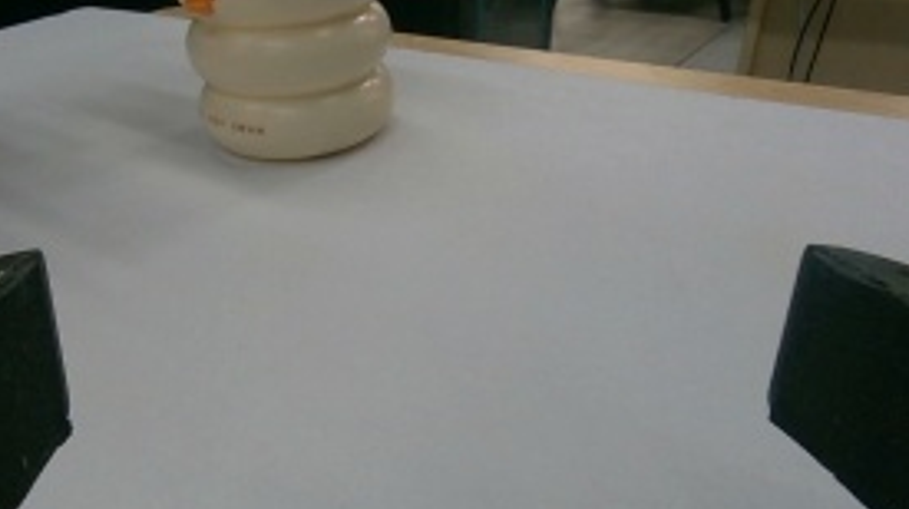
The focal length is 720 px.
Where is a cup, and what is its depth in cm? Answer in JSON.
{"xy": [292, 24], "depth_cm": 32.2}
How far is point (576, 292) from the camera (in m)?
0.251
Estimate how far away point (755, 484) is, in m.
0.178
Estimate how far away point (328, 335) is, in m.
0.241
